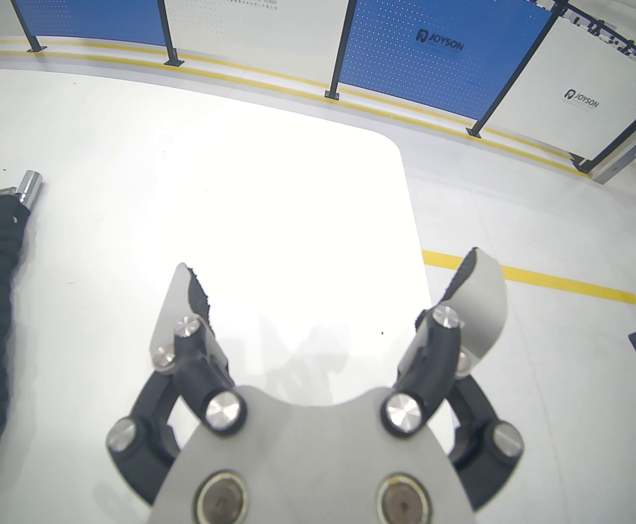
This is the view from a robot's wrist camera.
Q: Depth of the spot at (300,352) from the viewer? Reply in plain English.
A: Roughly 19.4 centimetres from the viewpoint.
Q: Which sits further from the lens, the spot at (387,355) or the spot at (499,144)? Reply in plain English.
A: That's the spot at (499,144).
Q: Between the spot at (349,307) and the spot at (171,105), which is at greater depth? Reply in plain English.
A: That would be the spot at (171,105).
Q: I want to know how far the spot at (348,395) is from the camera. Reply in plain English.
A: Roughly 18.1 centimetres.
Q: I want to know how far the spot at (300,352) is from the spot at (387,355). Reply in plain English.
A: I get 7.5 centimetres.
